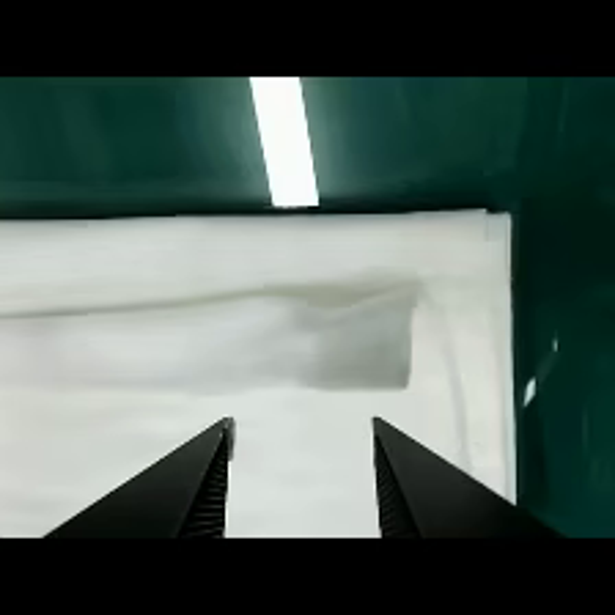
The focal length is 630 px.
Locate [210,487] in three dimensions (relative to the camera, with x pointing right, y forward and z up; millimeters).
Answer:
(-12, 136, -32)

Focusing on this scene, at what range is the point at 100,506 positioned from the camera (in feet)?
0.375

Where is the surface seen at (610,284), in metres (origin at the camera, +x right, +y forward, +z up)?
(0.117, 0.215, 0.020)

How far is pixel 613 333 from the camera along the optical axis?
0.221 meters

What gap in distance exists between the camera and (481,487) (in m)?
0.126

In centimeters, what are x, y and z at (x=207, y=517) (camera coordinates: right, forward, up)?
(-1.3, 13.7, -3.8)

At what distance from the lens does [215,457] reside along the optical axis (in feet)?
0.463

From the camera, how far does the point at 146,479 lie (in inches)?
4.97

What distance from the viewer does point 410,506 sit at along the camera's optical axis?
0.137m

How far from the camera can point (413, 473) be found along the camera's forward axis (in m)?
0.137

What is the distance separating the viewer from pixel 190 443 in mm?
147

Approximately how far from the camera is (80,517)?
11.0 cm
